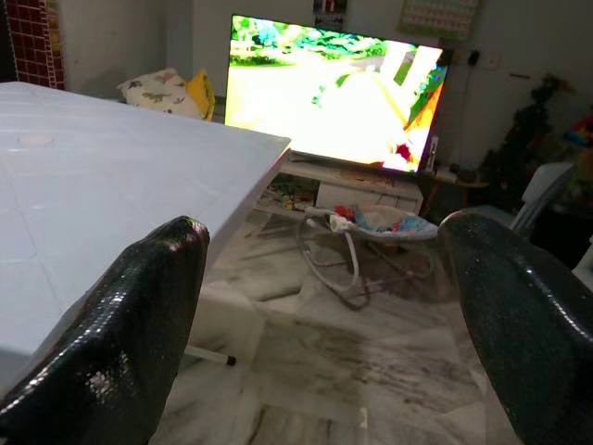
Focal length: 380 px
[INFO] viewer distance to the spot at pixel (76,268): 34.5 cm
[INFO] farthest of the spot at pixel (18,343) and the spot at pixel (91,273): The spot at pixel (91,273)
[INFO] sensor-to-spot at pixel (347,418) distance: 100.8 cm
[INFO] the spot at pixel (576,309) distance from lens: 6.1 cm
